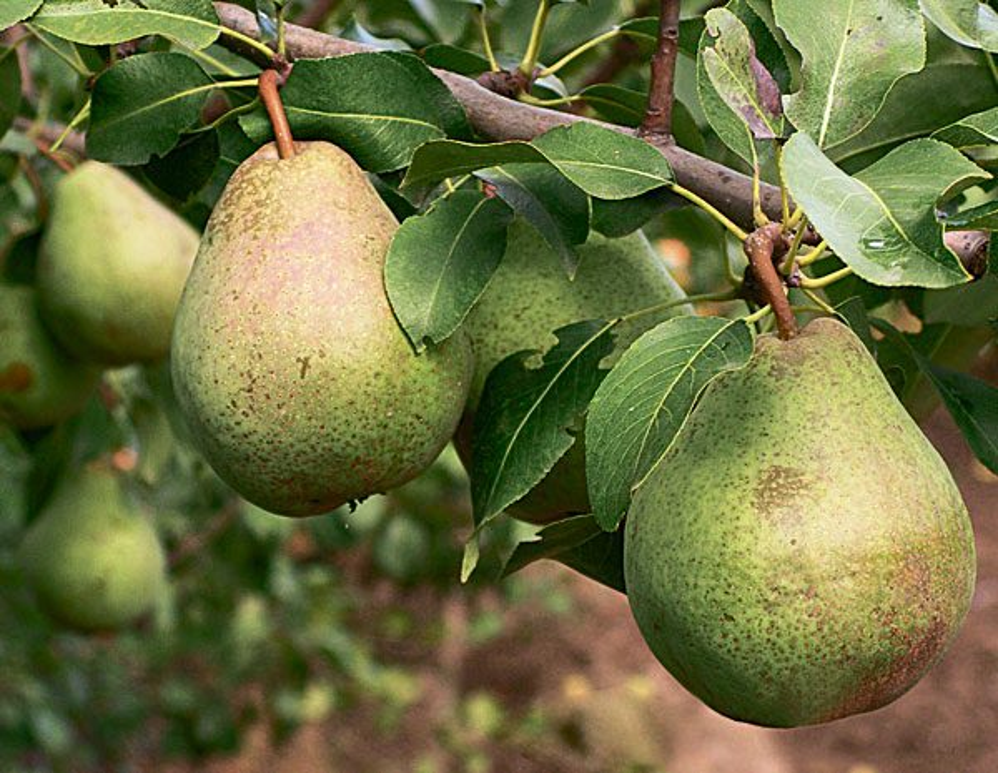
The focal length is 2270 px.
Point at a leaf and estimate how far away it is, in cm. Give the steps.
Position in the image: (563, 152)
Edge pixels: (413, 158), (666, 162)
Span in pixels = sqrt((666 - 413)^2 + (162 - 158)^2) = 253 px
Physical span: about 5.9 cm
Distance = focal length * physical span / span in pixels = 2270 * 5.9 / 253 = 52.9 cm
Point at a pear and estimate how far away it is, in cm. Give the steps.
Position in the image: (800, 539)
Edge pixels: (784, 725), (817, 320)
Span in pixels = sqrt((817 - 784)^2 + (725 - 320)^2) = 406 px
Physical span: about 9.1 cm
Distance = focal length * physical span / span in pixels = 2270 * 9.1 / 406 = 50.9 cm
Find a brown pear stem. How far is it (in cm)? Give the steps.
Position in the image: (770, 276)
Edge pixels: (759, 228), (787, 339)
Span in pixels = sqrt((787 - 759)^2 + (339 - 228)^2) = 114 px
Physical span: about 2.7 cm
Distance = focal length * physical span / span in pixels = 2270 * 2.7 / 114 = 53.8 cm
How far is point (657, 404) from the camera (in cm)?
50.1
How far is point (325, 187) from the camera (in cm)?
54.4
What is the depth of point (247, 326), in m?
0.521
